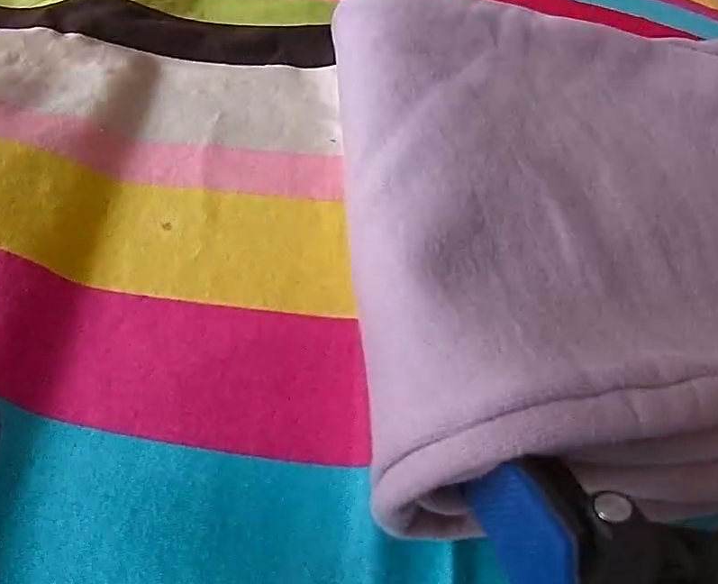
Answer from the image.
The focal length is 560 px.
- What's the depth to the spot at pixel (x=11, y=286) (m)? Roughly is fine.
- 0.14m
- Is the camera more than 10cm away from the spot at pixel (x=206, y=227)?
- yep
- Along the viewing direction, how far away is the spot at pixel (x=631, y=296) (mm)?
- 121mm
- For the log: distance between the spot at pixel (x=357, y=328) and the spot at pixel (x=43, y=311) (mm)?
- 88mm
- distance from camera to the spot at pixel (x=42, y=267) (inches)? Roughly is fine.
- 6in
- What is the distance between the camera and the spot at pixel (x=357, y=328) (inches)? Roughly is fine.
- 6in
